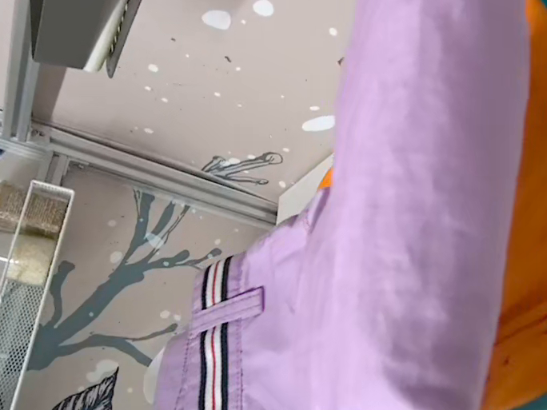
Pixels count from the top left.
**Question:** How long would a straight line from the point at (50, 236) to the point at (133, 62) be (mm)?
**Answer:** 242 millimetres

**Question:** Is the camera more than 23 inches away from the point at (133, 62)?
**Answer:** yes

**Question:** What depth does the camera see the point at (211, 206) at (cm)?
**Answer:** 98.5 centimetres

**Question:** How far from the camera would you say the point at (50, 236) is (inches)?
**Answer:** 30.5 inches

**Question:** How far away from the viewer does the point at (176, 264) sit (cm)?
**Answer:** 93.3 centimetres

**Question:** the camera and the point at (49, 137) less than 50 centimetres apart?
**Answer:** no

